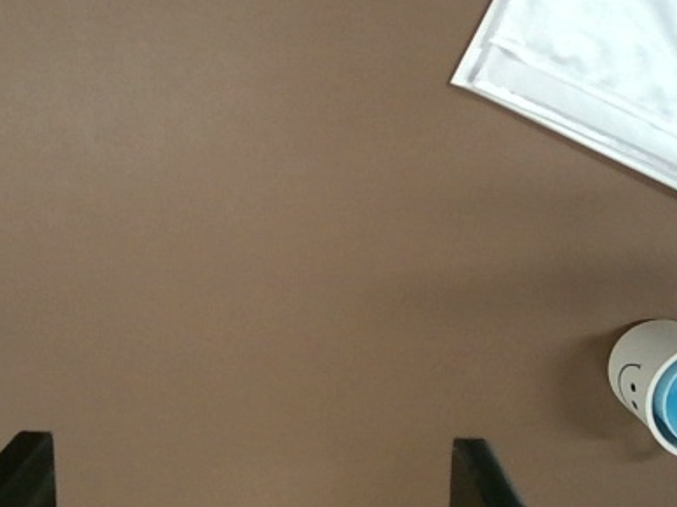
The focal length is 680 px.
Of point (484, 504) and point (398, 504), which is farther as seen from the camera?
point (398, 504)

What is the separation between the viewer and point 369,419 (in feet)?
2.050

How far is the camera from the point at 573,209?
596mm

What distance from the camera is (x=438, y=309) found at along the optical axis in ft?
1.998

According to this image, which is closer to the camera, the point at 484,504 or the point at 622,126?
the point at 484,504

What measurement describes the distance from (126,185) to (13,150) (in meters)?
0.106

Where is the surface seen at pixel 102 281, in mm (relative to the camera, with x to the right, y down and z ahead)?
(-213, 25, 600)

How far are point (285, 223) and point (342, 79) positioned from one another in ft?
0.442

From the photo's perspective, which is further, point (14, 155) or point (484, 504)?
point (14, 155)

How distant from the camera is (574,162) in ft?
1.932

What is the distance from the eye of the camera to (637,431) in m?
0.631

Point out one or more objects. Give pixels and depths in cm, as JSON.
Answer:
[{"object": "white mug", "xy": [639, 373], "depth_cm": 56.3}]

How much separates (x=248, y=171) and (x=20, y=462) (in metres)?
0.468

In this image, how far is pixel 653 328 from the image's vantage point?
0.596m

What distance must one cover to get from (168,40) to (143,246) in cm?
18.2

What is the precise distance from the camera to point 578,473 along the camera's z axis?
0.637 metres

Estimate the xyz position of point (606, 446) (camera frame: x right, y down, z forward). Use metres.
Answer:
(0.240, 0.174, 0.633)

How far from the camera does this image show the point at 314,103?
0.577 meters
